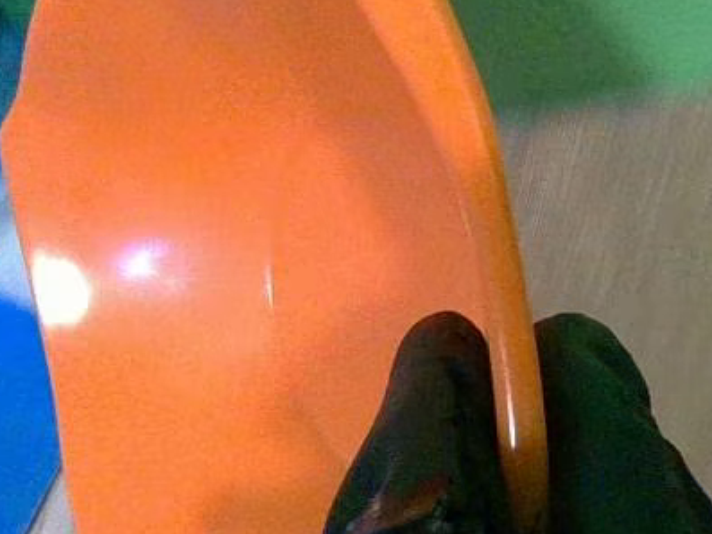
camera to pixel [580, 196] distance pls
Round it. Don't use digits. Twenty-one centimetres
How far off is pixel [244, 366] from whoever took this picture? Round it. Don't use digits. Twenty-one centimetres
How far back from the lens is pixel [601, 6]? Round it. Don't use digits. Eighteen centimetres
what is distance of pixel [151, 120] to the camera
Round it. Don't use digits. Twenty centimetres
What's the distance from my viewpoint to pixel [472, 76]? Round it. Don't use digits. Seven centimetres
